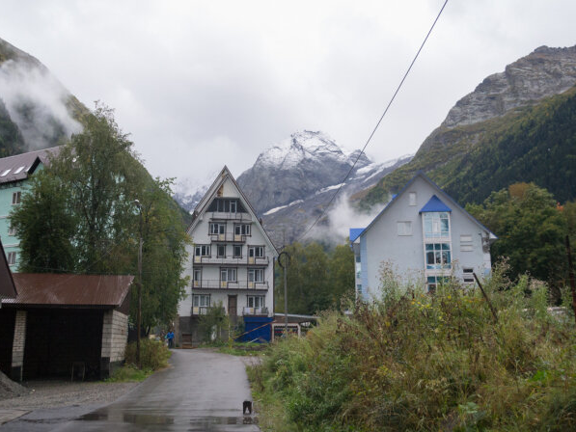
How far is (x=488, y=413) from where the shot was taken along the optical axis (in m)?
5.89

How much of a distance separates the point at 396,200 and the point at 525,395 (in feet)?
120

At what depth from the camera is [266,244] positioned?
5274cm

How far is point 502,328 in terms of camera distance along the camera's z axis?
24.8 feet

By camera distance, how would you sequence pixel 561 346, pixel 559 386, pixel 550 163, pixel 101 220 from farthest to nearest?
pixel 550 163 → pixel 101 220 → pixel 561 346 → pixel 559 386

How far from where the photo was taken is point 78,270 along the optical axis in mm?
27480

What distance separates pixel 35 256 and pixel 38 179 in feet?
13.5

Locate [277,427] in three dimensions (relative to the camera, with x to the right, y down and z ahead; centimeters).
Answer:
(-19, 374, 925)

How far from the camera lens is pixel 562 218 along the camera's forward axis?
4501 cm

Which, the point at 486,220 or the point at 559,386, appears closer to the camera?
the point at 559,386

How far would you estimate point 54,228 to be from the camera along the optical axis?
26449 millimetres

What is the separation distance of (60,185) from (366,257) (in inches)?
926

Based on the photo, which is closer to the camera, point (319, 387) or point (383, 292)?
point (319, 387)

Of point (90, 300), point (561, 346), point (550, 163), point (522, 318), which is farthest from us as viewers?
point (550, 163)

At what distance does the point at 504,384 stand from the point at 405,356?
5.76ft

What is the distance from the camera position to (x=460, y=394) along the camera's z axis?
6.65m

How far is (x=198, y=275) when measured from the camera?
5201 centimetres

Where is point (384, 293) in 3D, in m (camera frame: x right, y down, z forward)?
(2.01, 1.62, 11.01)

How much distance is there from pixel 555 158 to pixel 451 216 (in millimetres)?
49605

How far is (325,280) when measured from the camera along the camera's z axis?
6873cm

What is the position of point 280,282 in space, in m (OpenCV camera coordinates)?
(-1.06, 8.85, 70.13)

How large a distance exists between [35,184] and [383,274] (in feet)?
73.0

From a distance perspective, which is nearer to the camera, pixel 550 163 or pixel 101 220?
pixel 101 220
